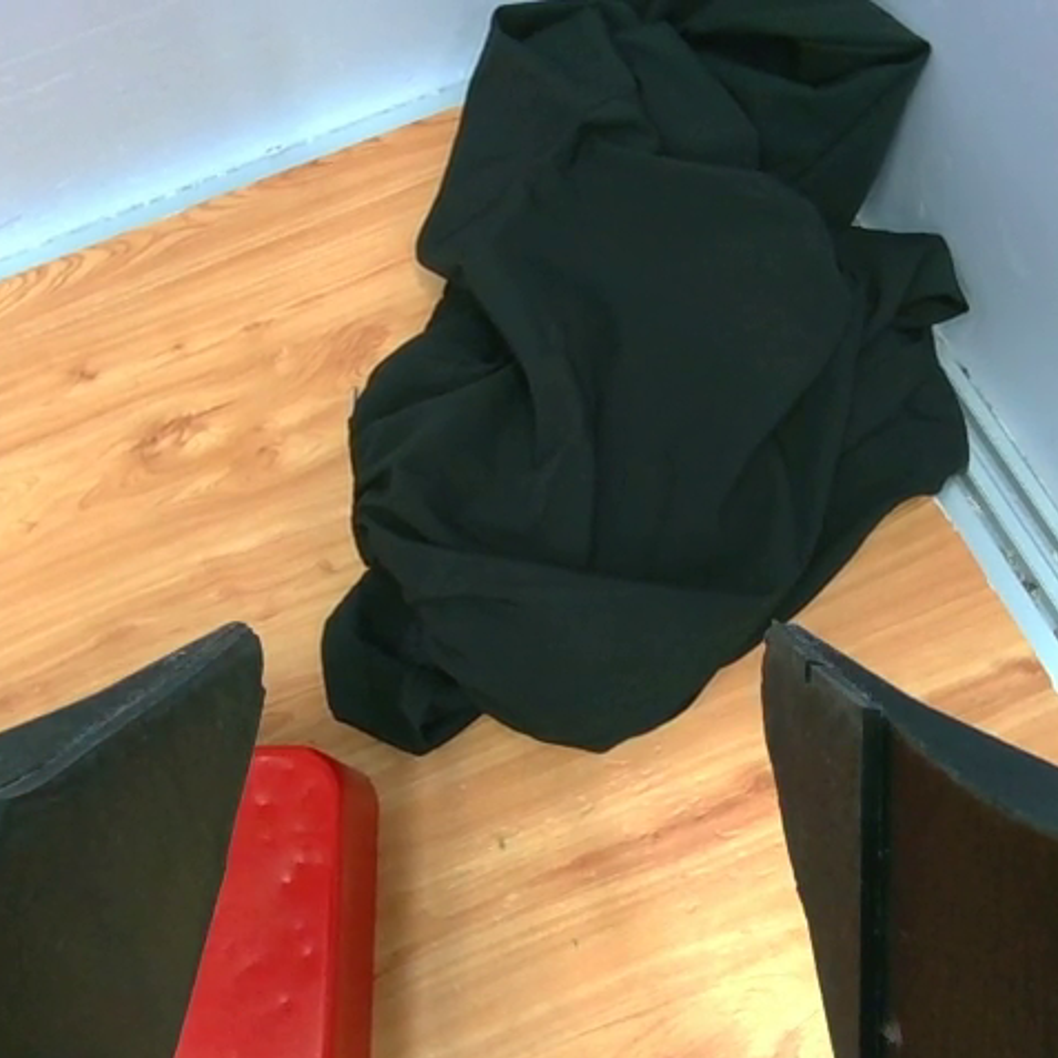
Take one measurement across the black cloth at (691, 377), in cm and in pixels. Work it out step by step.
Real size ≈ 30.5 cm
Endpoints: (369, 377), (948, 377)
Size in pixels = 948 - 369 = 579 px
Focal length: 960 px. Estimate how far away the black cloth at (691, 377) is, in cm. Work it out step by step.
Depth = focal length × real size / size in pixels = 960 × 30.5 / 579 = 50.6 cm
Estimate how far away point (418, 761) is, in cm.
45.7
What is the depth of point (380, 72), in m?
0.588
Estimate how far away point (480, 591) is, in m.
0.397
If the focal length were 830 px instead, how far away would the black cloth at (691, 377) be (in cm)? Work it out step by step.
Depth = focal length × real size / size in pixels = 830 × 30.5 / 579 = 43.7 cm
